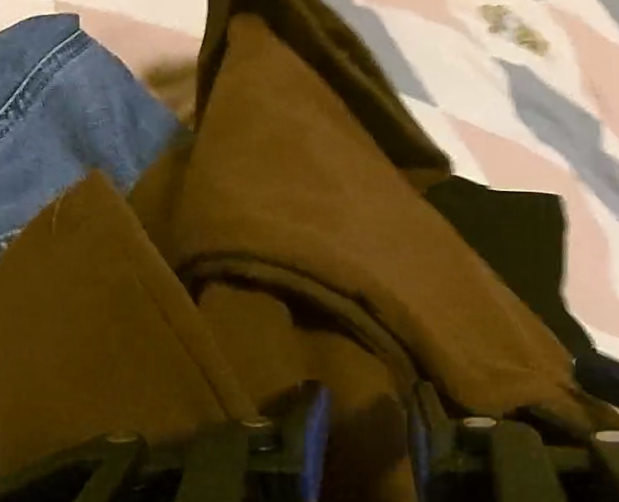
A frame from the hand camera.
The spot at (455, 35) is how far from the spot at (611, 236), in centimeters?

21.0 centimeters.

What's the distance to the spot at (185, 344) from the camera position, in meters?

0.139 meters.

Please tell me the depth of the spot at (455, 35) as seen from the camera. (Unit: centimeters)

48.1 centimeters.

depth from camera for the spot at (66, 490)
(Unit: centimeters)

8.3 centimeters.

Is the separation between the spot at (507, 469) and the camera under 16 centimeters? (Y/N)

Y.

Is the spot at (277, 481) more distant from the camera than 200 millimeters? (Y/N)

N.

